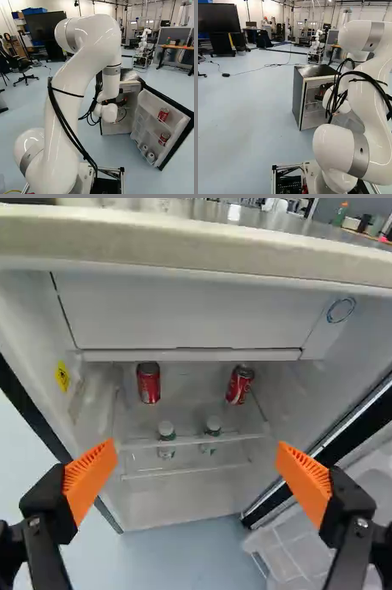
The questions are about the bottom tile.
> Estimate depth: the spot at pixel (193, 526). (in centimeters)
The depth is 68.0 centimeters.
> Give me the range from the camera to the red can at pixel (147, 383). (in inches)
Around 19.1 inches.
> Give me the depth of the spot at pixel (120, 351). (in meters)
I'd estimate 0.284 meters.
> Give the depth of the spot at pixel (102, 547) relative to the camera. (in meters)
Around 0.605 meters.
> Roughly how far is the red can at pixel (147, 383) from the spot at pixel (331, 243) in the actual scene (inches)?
That's roughly 15.9 inches.
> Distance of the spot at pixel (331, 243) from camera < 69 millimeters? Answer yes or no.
No
